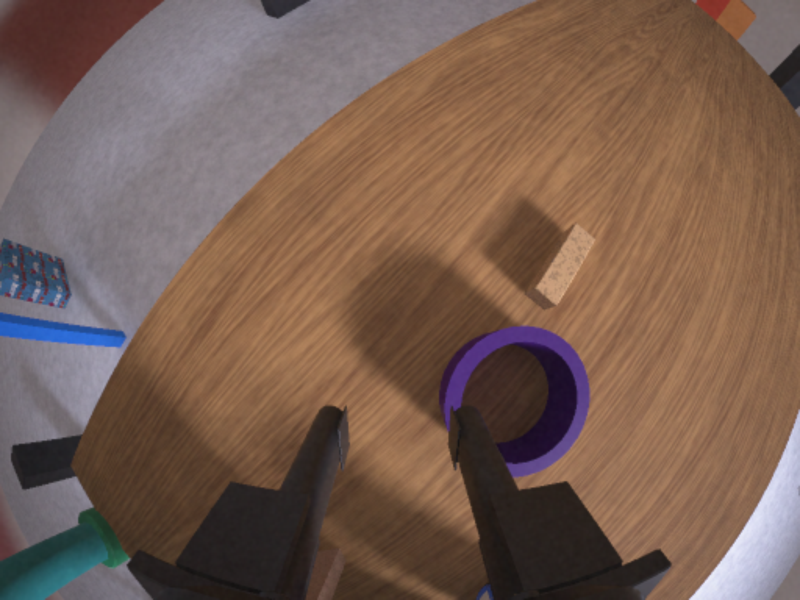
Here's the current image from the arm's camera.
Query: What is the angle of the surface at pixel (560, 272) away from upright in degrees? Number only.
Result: 90
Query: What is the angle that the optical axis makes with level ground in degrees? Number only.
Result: 80
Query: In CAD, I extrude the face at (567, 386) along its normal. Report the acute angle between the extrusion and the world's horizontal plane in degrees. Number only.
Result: 1
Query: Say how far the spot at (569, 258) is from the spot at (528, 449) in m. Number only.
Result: 0.14
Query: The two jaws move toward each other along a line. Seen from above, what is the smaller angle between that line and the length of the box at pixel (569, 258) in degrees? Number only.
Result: 51
